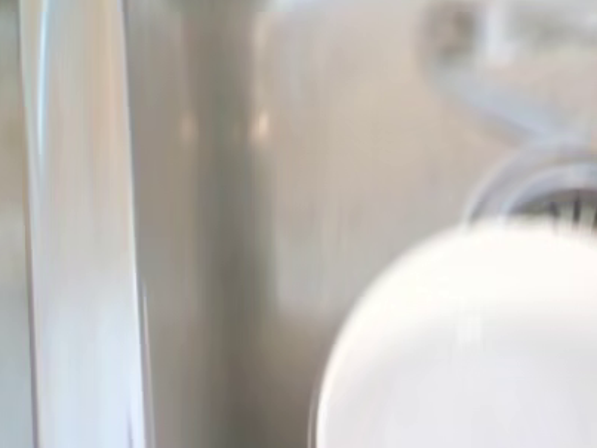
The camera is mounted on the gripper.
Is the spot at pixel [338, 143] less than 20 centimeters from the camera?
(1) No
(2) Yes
(1)
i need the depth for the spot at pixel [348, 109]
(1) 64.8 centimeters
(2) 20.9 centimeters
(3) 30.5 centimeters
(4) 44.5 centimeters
(4)
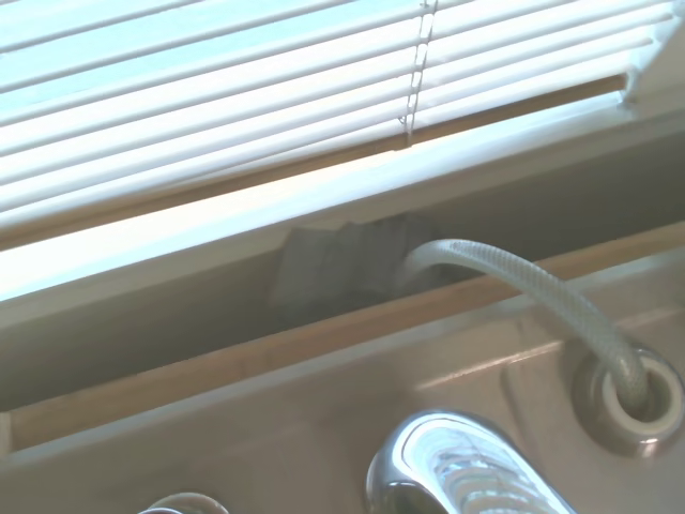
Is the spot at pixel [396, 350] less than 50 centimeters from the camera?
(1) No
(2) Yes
(2)
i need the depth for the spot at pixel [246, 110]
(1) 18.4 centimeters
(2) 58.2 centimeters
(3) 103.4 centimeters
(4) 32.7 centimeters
(4)
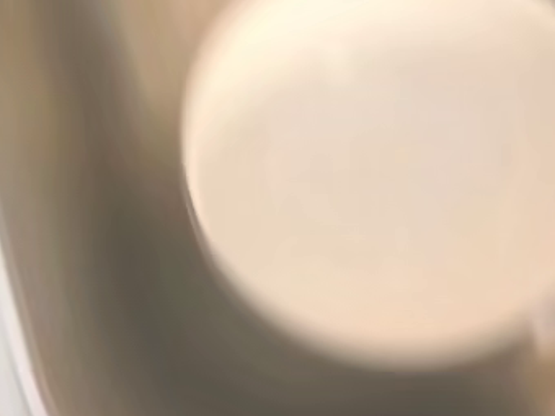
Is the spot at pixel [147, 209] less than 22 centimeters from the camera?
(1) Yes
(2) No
(2)
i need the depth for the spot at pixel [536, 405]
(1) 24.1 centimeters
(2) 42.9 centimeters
(2)
